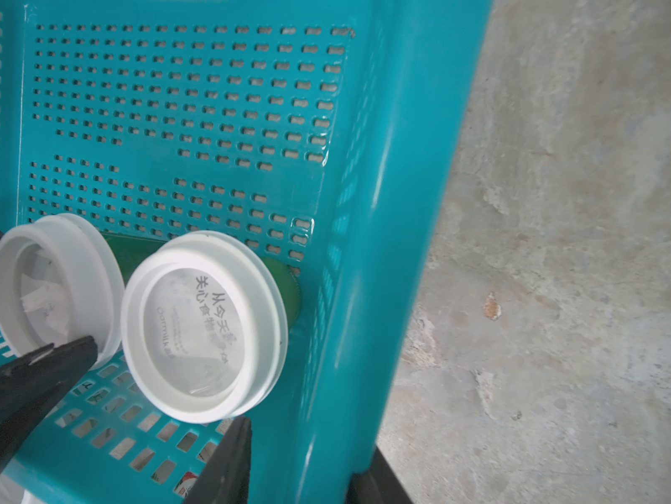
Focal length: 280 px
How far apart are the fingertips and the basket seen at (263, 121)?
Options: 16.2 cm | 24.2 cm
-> 16.2 cm
